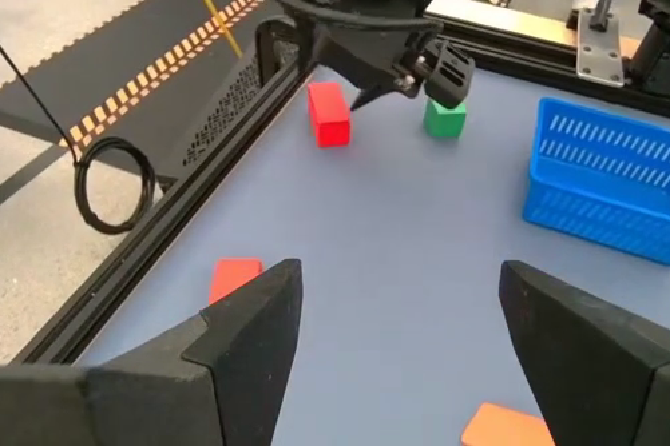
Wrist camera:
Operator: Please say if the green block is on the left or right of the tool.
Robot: right
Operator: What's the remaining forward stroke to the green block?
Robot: 32.4 cm
